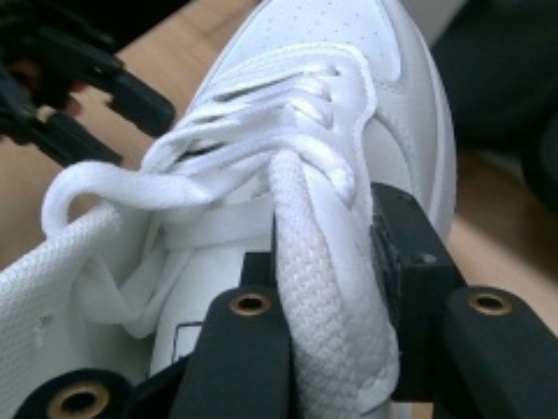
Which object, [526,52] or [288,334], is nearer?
[288,334]

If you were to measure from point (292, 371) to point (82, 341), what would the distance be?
4.6 cm

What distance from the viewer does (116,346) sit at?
0.105m

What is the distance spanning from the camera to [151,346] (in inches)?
4.57

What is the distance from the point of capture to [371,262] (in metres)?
0.084

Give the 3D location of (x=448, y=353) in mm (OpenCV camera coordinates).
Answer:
(24, 21, 71)

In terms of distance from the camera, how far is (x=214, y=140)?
106mm

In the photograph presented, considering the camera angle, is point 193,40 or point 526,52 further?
point 193,40

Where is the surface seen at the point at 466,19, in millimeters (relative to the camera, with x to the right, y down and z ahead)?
(117, -119, 307)

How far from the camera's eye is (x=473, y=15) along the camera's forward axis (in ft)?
1.006

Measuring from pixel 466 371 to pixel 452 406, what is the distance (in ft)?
0.033

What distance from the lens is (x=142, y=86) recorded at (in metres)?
0.285

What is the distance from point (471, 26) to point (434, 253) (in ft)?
0.890

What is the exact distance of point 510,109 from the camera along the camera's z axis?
0.842ft

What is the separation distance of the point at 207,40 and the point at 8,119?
0.895 ft

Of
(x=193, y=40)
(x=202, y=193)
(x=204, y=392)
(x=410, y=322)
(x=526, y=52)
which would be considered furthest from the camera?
(x=193, y=40)

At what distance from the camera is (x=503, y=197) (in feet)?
0.888

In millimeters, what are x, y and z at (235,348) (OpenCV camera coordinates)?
(-5, 17, 64)

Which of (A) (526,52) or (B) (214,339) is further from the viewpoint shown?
(A) (526,52)

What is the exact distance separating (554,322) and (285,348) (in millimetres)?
206

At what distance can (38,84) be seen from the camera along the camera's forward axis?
0.298 m

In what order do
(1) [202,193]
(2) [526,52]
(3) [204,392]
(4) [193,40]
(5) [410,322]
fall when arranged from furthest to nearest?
(4) [193,40]
(2) [526,52]
(1) [202,193]
(5) [410,322]
(3) [204,392]

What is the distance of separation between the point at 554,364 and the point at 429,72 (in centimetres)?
12.1
